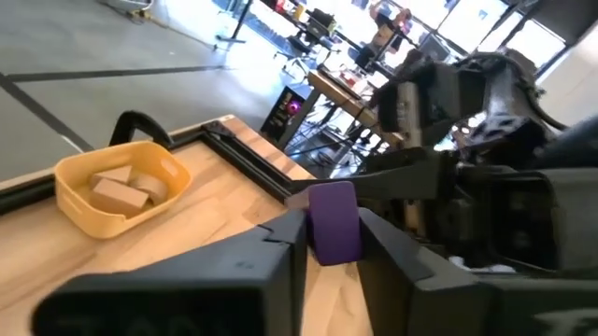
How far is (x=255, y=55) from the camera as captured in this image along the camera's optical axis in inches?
172.38

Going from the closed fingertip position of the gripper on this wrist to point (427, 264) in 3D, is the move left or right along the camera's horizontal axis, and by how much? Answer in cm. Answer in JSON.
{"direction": "right", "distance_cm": 1.7}

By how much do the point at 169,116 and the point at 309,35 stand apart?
2.574m

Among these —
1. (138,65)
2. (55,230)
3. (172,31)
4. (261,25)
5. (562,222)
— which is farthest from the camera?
(261,25)

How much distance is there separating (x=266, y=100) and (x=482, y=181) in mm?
3424

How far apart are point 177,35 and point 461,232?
3918mm

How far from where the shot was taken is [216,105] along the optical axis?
271.0cm

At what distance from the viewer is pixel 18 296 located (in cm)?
28.9

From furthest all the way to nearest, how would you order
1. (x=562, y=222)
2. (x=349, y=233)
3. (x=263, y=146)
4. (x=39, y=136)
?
(x=39, y=136), (x=263, y=146), (x=562, y=222), (x=349, y=233)

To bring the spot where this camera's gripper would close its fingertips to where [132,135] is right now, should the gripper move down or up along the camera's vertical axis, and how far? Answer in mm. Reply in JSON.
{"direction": "up", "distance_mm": 83}

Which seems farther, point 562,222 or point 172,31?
point 172,31

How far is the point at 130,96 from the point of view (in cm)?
210.9

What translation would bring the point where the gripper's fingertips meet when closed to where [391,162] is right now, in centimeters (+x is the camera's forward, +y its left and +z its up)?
(9.0, -4.9, 2.4)

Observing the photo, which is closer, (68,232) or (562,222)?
(562,222)

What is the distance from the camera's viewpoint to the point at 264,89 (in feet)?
12.048

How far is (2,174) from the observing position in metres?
1.226

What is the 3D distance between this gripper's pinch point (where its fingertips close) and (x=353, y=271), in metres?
0.527

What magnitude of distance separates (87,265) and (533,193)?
422mm

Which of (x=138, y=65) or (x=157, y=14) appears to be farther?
(x=157, y=14)

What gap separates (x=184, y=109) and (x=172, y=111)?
0.390 feet

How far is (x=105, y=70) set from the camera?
217.3 cm

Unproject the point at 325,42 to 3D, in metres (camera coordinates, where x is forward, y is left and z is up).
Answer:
(3.961, -0.309, 1.688)

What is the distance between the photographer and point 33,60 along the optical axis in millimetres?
1847

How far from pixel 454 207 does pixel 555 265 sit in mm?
51

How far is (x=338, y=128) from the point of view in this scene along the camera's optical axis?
311.2 centimetres

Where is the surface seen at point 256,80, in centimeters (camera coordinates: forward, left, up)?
(375.0, 56.4, 112.0)

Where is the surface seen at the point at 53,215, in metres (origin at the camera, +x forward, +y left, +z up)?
(0.362, 0.300, -0.053)
